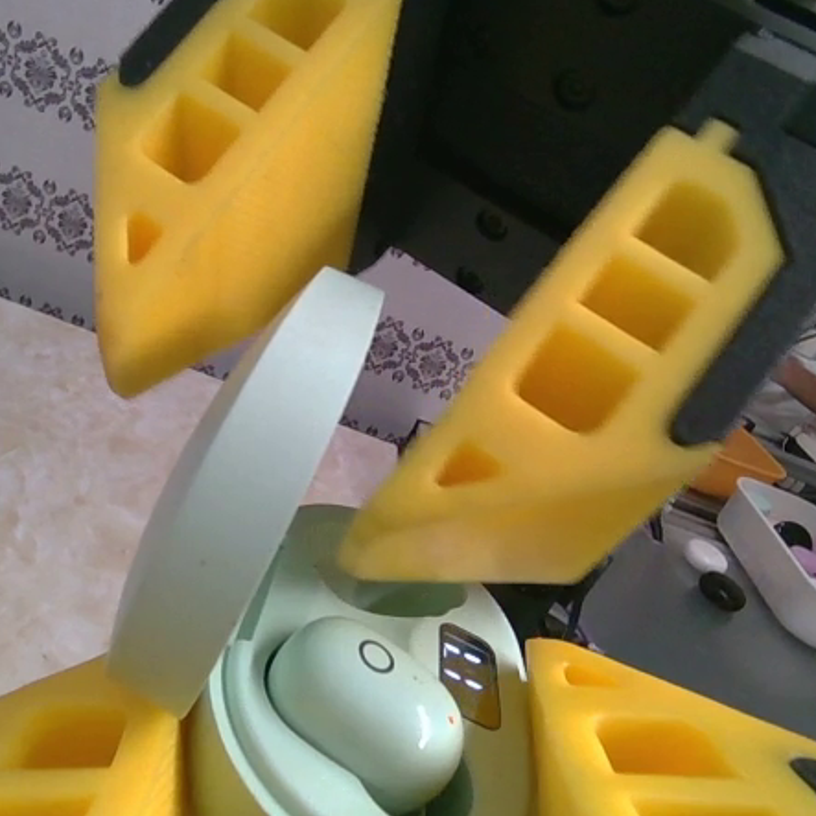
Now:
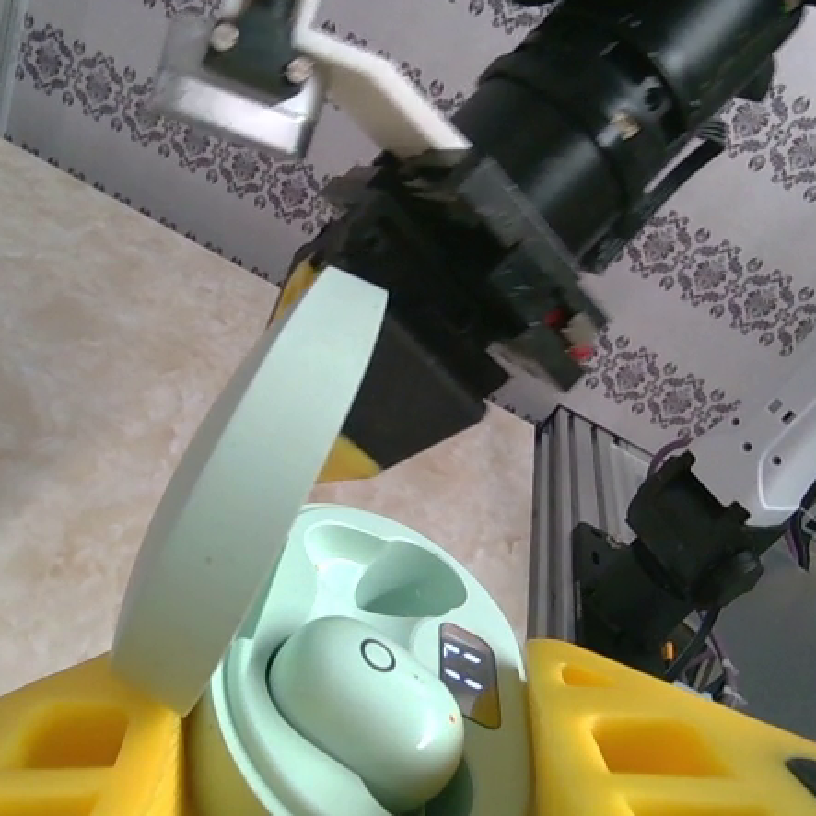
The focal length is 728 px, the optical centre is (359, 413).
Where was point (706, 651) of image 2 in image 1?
[573, 639]
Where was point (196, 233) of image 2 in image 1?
[30, 296]
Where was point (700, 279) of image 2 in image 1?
hidden
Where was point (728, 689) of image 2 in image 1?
hidden
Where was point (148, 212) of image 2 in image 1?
out of view
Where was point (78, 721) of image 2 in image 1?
on the gripper
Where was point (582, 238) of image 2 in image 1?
moved
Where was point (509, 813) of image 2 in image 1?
on the gripper
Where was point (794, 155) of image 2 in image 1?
hidden
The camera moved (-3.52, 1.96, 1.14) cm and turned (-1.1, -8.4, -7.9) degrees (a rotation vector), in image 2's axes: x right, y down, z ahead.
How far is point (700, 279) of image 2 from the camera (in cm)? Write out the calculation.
In image 1: hidden, so can't triangulate
Estimated depth ≈ 72.2 cm
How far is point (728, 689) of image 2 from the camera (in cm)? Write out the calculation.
In image 1: hidden, so can't triangulate
Estimated depth ≈ 54.7 cm
